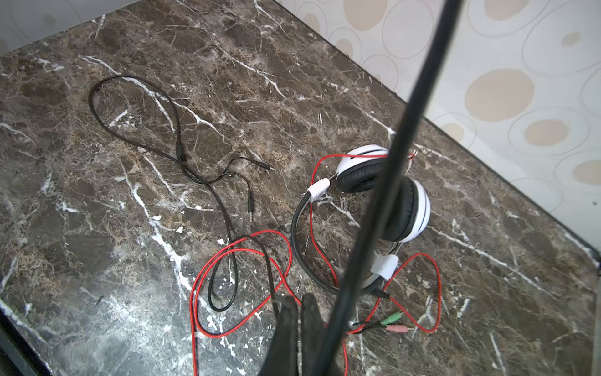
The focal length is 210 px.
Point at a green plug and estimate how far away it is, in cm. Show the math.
Position in the image: (397, 315)
Opposite edges: (381, 324), (402, 313)
Apparent size = √((402 - 381)² + (324 - 313)²) = 24 px
Physical size ≈ 3.7 cm
Depth = focal length × physical size / apparent size = 210 × 3.7 / 24 = 32.4 cm
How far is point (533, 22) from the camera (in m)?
0.337
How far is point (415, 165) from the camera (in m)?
0.445
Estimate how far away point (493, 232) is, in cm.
42.0
